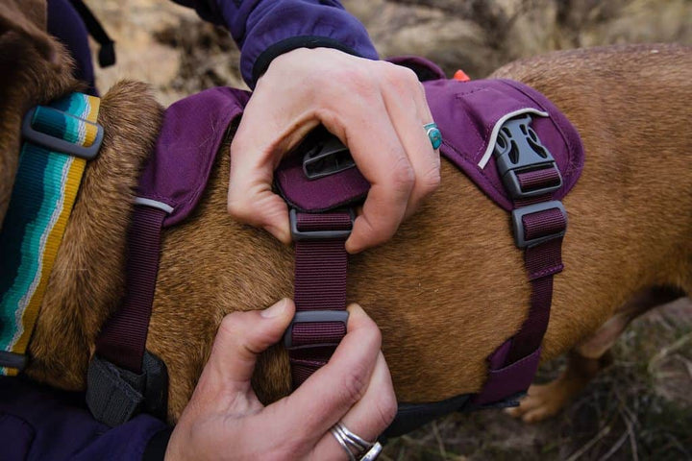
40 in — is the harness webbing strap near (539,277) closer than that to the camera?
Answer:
yes
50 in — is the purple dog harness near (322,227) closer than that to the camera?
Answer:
yes
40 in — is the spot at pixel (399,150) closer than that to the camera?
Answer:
yes
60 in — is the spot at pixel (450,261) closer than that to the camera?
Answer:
yes
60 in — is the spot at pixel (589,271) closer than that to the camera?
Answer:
yes
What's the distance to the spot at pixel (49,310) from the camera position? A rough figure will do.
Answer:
about 60 cm
